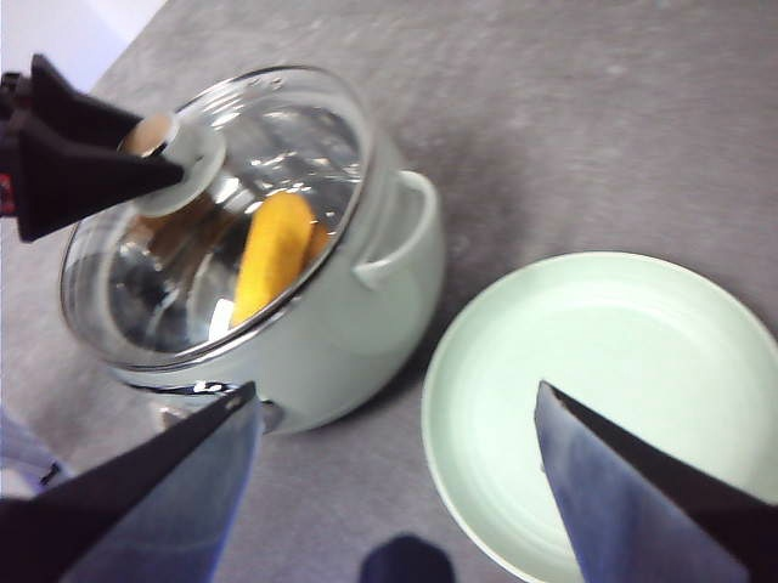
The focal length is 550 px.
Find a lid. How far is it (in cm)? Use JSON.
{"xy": [176, 270], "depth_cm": 44.8}
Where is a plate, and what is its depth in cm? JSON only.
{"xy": [641, 339], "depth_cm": 34.0}
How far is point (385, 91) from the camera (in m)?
0.592
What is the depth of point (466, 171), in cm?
48.2
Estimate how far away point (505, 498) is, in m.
0.328
